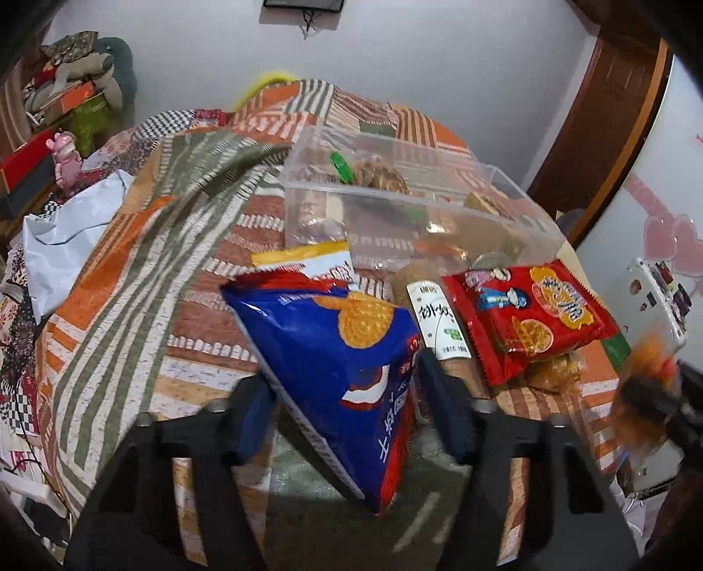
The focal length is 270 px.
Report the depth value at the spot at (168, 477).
4.8 cm
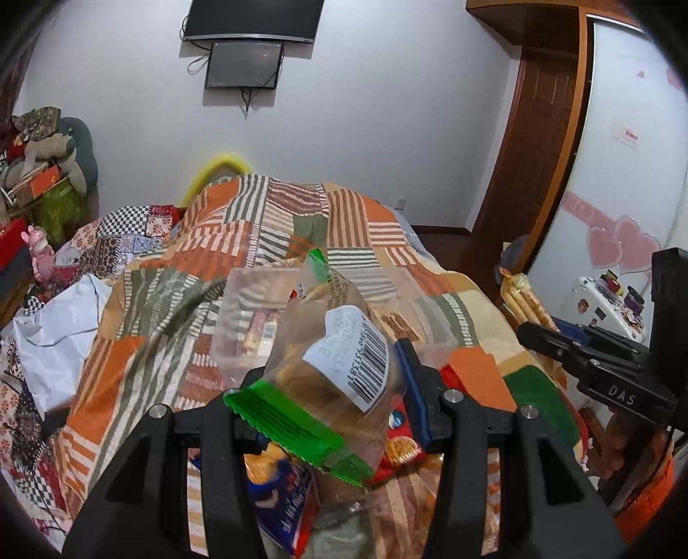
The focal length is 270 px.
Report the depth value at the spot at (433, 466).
18.4 cm
